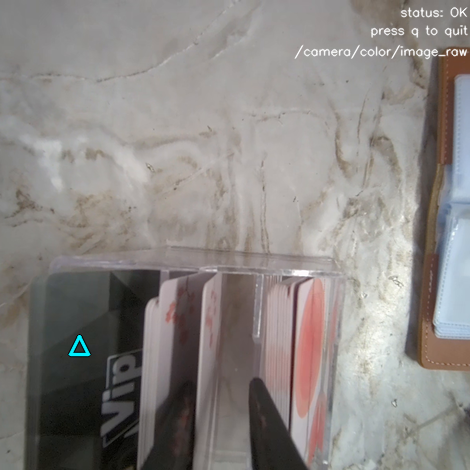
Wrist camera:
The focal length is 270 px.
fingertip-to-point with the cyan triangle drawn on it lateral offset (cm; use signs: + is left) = +4.4
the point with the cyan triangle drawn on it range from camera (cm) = 8.2
